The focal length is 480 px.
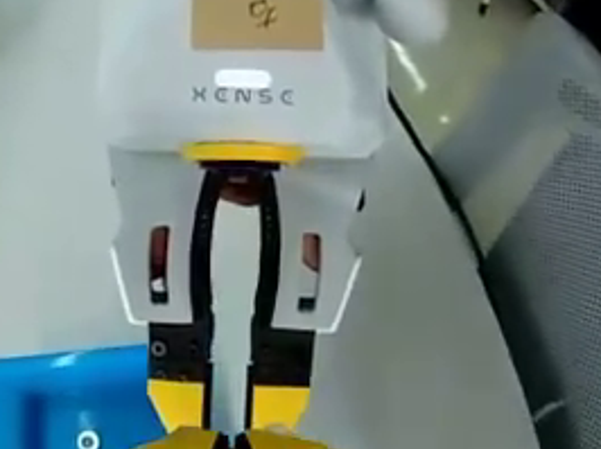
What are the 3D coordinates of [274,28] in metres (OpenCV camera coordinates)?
(-0.004, -0.037, 0.084)

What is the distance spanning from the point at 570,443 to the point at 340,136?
0.986ft

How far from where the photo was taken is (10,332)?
282mm

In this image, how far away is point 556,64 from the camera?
28.9cm

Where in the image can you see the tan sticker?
[258, 16]

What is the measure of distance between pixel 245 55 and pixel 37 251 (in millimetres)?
307

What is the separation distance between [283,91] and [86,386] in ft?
0.78

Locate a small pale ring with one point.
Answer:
(89, 443)

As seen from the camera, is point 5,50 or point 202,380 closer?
point 202,380

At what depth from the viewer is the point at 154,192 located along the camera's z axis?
15.0cm

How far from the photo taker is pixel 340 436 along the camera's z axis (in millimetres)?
262

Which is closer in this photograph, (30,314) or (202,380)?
(202,380)

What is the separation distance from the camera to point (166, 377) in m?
0.16

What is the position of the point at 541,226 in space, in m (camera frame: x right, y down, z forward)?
(0.185, 0.002, 0.333)

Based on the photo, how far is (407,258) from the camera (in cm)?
33.3

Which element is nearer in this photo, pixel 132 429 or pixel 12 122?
pixel 132 429

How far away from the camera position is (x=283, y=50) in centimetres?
8.5

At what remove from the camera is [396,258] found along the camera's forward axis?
33.2 centimetres

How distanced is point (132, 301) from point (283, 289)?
0.05m
